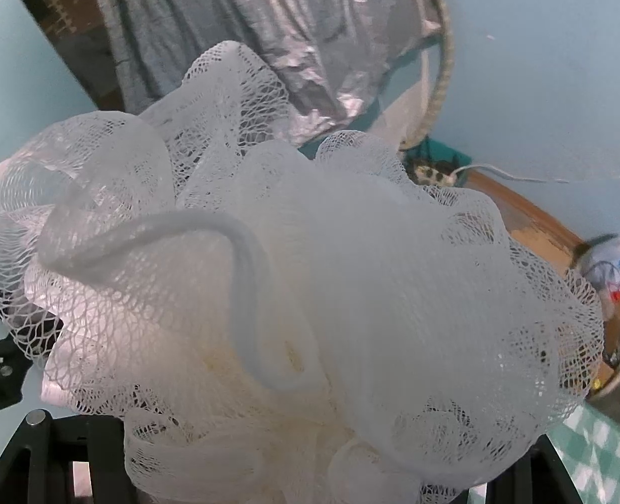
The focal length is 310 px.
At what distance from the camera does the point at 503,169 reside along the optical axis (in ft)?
3.513

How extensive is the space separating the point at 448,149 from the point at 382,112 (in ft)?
1.525

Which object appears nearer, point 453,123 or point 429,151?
point 453,123

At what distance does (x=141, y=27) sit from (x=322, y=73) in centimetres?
29.2

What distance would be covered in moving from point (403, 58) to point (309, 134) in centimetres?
64.1

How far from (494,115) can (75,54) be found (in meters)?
1.246

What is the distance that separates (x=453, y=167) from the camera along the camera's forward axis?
1.200 m

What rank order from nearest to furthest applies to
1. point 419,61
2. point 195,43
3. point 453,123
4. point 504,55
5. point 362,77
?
1. point 195,43
2. point 362,77
3. point 504,55
4. point 419,61
5. point 453,123

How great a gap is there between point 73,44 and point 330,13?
479 mm

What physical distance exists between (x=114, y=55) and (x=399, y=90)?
3.031ft

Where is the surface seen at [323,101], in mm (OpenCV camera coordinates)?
(28, -262, 495)

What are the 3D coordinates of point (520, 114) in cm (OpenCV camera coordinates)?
(75.7, -48.7, 82.9)

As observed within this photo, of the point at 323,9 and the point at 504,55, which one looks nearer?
the point at 323,9

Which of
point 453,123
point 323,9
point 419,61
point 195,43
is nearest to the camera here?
point 195,43

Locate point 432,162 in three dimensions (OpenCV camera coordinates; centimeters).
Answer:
(53.5, -38.6, 122.8)

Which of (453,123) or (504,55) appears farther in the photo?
(453,123)

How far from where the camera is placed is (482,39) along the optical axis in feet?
2.328

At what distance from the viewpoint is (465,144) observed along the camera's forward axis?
1.130 m

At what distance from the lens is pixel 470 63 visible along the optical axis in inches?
32.33

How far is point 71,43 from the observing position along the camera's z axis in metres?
0.323

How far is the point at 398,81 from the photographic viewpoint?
2.985 ft

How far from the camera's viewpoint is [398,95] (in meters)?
0.955

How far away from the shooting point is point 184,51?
0.349 m
